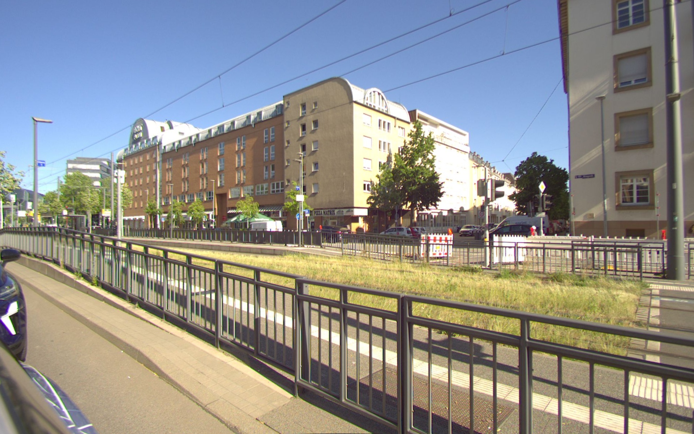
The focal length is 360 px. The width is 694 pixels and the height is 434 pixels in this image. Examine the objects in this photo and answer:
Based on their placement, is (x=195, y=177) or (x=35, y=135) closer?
(x=35, y=135)

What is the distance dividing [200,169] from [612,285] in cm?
7067

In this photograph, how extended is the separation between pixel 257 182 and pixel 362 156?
2037cm

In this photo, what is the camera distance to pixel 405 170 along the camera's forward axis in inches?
1683

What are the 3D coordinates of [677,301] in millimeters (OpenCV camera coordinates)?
(6305, 1561, 6768)

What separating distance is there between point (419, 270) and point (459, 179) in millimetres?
59943

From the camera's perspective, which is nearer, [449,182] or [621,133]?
[621,133]

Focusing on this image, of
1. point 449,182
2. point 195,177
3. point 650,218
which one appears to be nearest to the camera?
point 650,218

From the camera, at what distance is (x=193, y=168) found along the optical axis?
7130 centimetres

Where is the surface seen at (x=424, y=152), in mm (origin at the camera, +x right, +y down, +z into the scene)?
(10377, -7723, 45425)

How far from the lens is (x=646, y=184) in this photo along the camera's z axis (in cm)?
2266

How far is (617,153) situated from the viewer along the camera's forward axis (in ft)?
64.6

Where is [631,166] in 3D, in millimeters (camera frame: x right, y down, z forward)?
(15515, -2567, 19295)

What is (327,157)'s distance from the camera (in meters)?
45.7

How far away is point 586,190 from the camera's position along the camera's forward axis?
2063 centimetres

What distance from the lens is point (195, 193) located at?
232ft

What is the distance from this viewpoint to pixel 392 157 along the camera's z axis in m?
49.1

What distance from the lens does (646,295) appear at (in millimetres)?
7401

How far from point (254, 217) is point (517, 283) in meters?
43.1

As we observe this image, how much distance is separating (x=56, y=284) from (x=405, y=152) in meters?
41.8

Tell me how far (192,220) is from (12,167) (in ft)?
157

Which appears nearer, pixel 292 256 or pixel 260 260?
pixel 260 260

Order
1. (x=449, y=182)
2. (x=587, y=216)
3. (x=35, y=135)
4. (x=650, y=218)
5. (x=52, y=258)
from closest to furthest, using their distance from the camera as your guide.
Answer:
(x=52, y=258) → (x=35, y=135) → (x=650, y=218) → (x=587, y=216) → (x=449, y=182)
